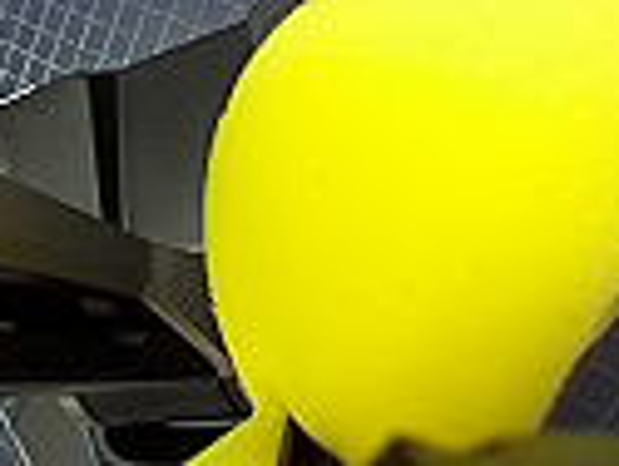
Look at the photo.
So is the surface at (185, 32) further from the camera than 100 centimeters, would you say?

No

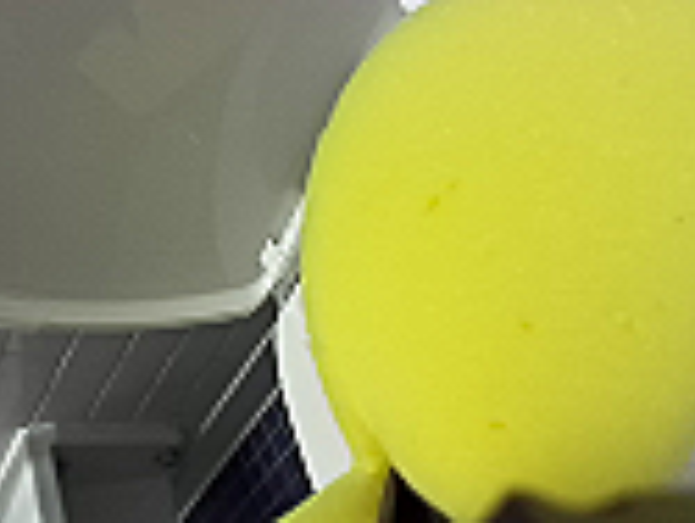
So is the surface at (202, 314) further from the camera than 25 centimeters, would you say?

Yes

